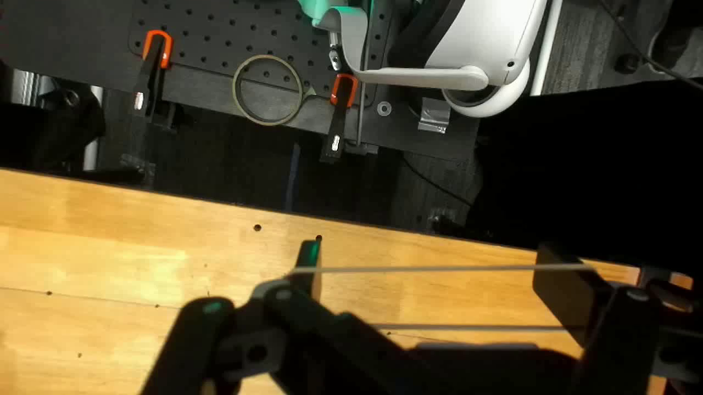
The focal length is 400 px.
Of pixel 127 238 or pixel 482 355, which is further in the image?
pixel 127 238

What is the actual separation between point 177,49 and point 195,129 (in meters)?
0.835

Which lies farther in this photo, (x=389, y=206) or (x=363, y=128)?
(x=389, y=206)

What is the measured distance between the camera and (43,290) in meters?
0.494

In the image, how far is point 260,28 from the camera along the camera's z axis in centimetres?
48.3

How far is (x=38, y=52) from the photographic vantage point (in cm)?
47.4

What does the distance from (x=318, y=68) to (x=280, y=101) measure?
63 mm

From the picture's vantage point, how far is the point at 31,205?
18.99 inches

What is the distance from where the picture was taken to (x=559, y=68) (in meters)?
1.372

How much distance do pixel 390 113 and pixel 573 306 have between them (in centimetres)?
41.4

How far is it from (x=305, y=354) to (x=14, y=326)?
1.904 feet

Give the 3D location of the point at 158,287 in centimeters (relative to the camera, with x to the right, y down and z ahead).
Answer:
(-24.6, 11.2, 50.9)

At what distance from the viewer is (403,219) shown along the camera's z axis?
1371mm

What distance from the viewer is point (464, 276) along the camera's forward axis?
55.3cm

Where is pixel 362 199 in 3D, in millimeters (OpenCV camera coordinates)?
(30, -1, 1349)

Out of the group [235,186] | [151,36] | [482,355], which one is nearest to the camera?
[482,355]

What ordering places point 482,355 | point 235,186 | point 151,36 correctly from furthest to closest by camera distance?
point 235,186
point 151,36
point 482,355

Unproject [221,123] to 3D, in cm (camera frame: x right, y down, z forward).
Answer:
(-41.5, -24.0, 127.0)

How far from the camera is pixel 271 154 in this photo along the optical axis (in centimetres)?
129.9

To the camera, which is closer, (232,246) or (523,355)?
(523,355)

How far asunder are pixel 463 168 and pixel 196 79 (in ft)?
3.456

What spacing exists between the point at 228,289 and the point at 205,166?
0.851 m

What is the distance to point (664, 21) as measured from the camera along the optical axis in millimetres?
1353
